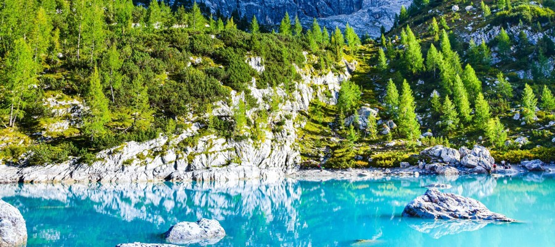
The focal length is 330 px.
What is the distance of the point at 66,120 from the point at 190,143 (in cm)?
1990

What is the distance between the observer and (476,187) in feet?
115

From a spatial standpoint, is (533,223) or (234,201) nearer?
(533,223)

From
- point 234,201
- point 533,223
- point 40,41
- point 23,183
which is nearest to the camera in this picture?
point 533,223

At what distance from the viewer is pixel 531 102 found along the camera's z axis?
68.2 metres

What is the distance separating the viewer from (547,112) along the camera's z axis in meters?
68.6

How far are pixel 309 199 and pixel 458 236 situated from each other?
52.2ft

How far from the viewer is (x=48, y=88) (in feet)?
186

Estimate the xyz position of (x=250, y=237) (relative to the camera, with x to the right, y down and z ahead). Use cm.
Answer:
(-143, 608, 1755)

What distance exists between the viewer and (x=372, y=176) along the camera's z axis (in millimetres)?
52156

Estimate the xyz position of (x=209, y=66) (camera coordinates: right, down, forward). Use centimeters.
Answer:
(-1610, -1346, 7831)

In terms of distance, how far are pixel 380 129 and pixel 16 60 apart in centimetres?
6935

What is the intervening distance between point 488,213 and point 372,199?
10.8 meters

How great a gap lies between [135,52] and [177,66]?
9.57 meters

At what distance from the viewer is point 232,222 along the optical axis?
843 inches

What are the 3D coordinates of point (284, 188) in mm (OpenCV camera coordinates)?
(883, 8028, 40906)

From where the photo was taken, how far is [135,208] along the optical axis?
2602cm

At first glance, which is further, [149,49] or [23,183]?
[149,49]

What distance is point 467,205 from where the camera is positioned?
69.6 feet

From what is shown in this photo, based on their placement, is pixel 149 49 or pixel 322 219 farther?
pixel 149 49

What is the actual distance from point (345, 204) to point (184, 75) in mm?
53140

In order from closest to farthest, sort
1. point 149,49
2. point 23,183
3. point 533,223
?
point 533,223
point 23,183
point 149,49

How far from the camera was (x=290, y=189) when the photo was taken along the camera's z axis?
3962 cm
